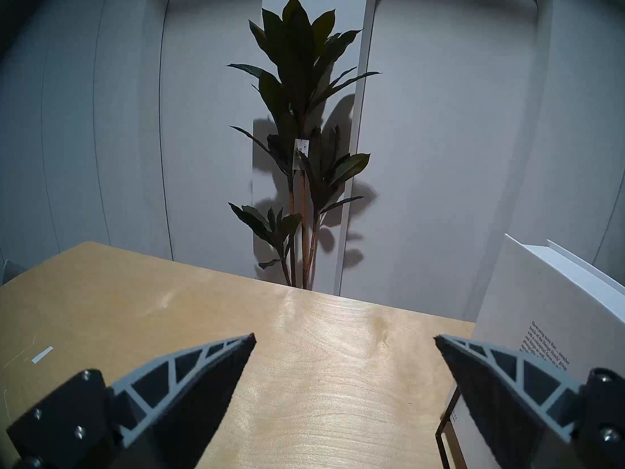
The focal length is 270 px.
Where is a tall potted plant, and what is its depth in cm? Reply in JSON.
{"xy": [303, 49], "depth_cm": 86.3}
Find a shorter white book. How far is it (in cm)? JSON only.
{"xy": [553, 307], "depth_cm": 16.8}
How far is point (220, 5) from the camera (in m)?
1.22
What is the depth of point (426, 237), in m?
1.53
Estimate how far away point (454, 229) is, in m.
1.48
